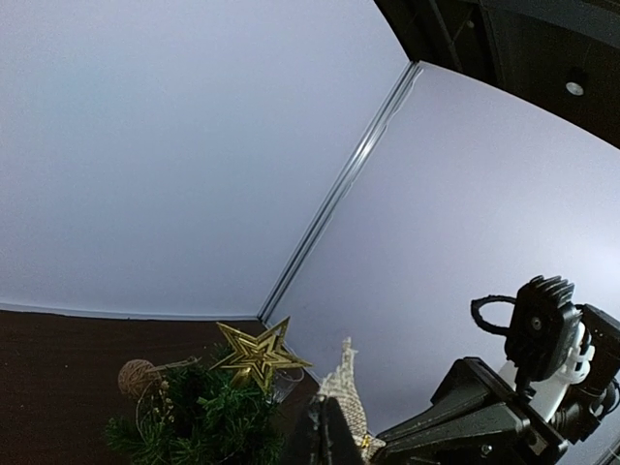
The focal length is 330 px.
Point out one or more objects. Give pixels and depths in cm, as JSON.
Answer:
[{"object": "bow", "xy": [345, 392], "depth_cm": 10.8}, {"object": "twine ball", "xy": [137, 376], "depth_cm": 31.3}]

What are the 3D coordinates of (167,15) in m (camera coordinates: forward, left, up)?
(0.418, 0.254, 0.380)

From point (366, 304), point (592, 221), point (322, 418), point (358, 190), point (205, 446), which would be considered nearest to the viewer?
point (322, 418)

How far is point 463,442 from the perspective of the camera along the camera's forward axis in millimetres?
135

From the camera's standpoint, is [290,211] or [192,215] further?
[290,211]

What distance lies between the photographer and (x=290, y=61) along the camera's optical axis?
636 mm

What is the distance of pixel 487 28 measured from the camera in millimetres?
2292

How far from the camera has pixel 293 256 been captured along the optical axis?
999 mm

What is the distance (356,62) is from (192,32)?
1.469ft

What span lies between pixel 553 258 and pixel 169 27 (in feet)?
2.957

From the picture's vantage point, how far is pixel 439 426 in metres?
0.145

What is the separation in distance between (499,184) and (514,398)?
26.74 inches

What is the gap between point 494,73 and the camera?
2.947 m

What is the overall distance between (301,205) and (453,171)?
42.6cm

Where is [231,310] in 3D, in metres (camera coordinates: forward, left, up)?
(0.927, 0.257, -0.201)

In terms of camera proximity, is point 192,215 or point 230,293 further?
point 230,293

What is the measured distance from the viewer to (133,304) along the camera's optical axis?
0.669 m

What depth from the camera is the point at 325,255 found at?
962 millimetres
